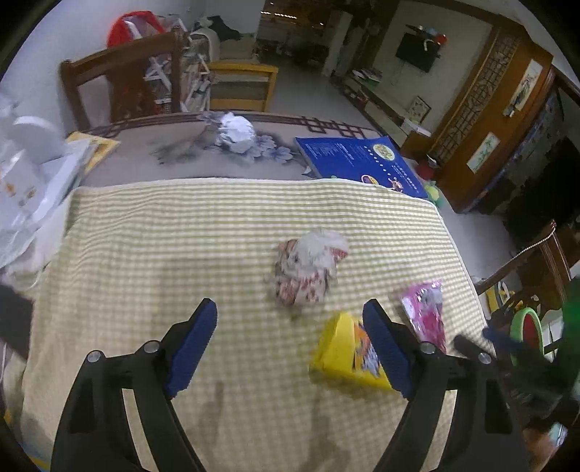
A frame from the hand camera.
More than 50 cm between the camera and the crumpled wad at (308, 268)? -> No.
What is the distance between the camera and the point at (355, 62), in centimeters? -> Looks like 295 cm.
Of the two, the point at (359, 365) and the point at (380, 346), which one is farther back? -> The point at (359, 365) is the farther one.
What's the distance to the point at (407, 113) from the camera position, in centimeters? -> About 221 cm.
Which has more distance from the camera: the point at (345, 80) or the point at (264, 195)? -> I'd go with the point at (345, 80).
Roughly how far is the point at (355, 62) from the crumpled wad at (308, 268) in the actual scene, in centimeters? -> Straight line: 451 cm.
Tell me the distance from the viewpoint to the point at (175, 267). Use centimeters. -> Its depth is about 22 cm.
